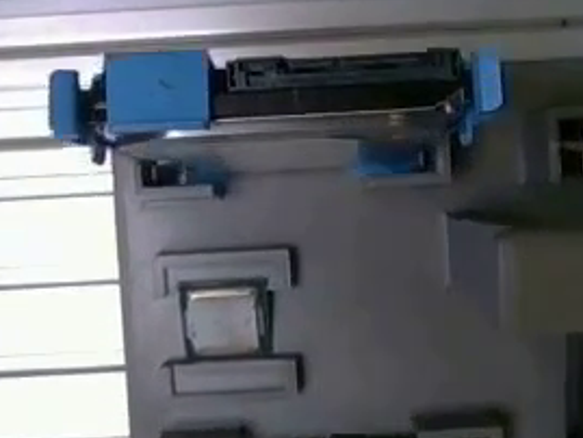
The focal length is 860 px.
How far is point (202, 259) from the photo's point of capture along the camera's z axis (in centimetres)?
36.0

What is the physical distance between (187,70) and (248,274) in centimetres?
15.7

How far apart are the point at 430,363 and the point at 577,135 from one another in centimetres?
11.4

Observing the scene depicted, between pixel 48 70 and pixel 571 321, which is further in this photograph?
pixel 48 70

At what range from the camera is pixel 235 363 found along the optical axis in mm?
364

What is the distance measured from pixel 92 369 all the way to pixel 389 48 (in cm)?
19.2

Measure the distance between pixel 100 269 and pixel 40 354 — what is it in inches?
1.84

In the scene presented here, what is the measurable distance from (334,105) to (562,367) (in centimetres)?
20.7

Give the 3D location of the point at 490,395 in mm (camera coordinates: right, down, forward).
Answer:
(87, 77, 371)

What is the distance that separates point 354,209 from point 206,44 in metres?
0.096

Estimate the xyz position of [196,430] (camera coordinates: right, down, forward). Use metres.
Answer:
(-0.041, 0.091, 0.369)

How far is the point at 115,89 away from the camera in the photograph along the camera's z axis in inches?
8.57

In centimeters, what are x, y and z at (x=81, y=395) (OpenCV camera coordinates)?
(-9.3, 7.9, 38.1)

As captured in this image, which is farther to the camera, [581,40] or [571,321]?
[581,40]

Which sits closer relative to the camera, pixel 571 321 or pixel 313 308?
pixel 571 321

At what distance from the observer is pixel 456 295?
37.0cm

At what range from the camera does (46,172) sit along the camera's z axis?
14.88 inches

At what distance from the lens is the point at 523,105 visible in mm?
372

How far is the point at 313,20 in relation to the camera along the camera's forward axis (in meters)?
0.375

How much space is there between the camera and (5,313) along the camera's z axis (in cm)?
38.0

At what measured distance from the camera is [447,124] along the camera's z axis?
0.245 m
